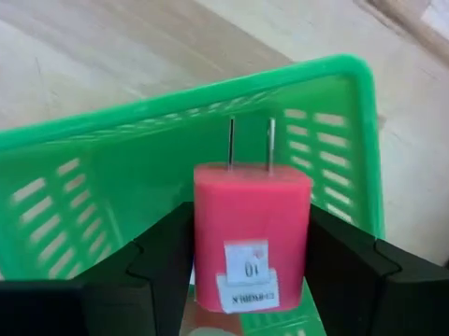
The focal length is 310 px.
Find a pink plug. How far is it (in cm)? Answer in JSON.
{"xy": [251, 237], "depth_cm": 8.2}
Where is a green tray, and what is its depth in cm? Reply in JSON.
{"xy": [65, 148], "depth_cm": 12.6}
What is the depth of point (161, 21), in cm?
12.4
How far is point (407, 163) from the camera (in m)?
0.153
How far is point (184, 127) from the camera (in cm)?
13.6
